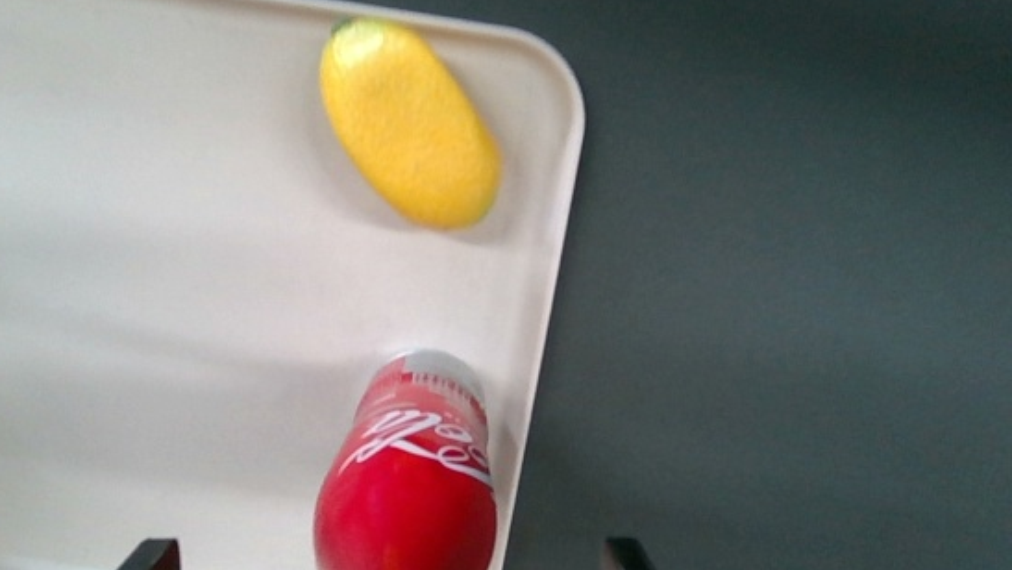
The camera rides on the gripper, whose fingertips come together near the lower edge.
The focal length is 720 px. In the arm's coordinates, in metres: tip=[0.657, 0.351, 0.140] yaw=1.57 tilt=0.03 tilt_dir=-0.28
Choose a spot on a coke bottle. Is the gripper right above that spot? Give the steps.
Coke bottle: at (406, 528)
Where the gripper would land: (386, 534)
Offset right in the image ~ 0.004 m
Offset up in the image ~ -0.001 m
Image right, in the arm's axes = (cos(yaw), sin(yaw)) = (cos(1.57), sin(1.57)) = (0.001, 1.000)
Image up, in the arm's axes = (-sin(yaw), cos(yaw)) = (-1.000, 0.001)
Move = offset right * image right + offset up * image up = 0.004 * (0.001, 1.000) + (-0.001) * (-1.000, 0.001) = (0.001, 0.004) m
Goal = tip + move = (0.657, 0.351) + (0.001, 0.004) = (0.658, 0.355) m
Length of the move = sqrt(0.001**2 + 0.004**2) = 0.004 m
Lined up (within 0.02 m)? 0.004 < 0.02, so yes
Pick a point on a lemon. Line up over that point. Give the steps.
Lemon: at (409, 123)
Where the gripper would land: (386, 534)
Offset right in the image ~ 0.004 m
Offset up in the image ~ 0.100 m
Image right, in the arm's axes = (cos(yaw), sin(yaw)) = (cos(1.57), sin(1.57)) = (0.001, 1.000)
Image up, in the arm's axes = (-sin(yaw), cos(yaw)) = (-1.000, 0.001)
Move = offset right * image right + offset up * image up = 0.004 * (0.001, 1.000) + 0.100 * (-1.000, 0.001) = (-0.100, 0.004) m
Goal = tip + move = (0.657, 0.351) + (-0.100, 0.004) = (0.557, 0.355) m
Length of the move = sqrt((-0.100)**2 + 0.004**2) = 0.100 m
Lined up already (within 0.02 m)? 0.100 >= 0.02, so no
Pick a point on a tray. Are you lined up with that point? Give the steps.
Tray: at (106, 271)
Where the gripper would land: (386, 534)
Offset right in the image ~ -0.127 m
Offset up in the image ~ 0.047 m
Image right, in the arm's axes = (cos(yaw), sin(yaw)) = (cos(1.57), sin(1.57)) = (0.001, 1.000)
Image up, in the arm's axes = (-sin(yaw), cos(yaw)) = (-1.000, 0.001)
Move = offset right * image right + offset up * image up = -0.127 * (0.001, 1.000) + 0.047 * (-1.000, 0.001) = (-0.047, -0.127) m
Goal = tip + move = (0.657, 0.351) + (-0.047, -0.127) = (0.610, 0.224) m
Length of the move = sqrt((-0.047)**2 + (-0.127)**2) = 0.135 m
Lined up (within 0.02 m)? 0.135 >= 0.02, so no
